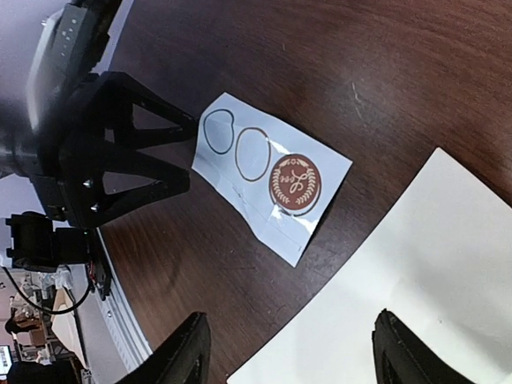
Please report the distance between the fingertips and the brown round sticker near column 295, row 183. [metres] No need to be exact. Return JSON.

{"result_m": 0.08}

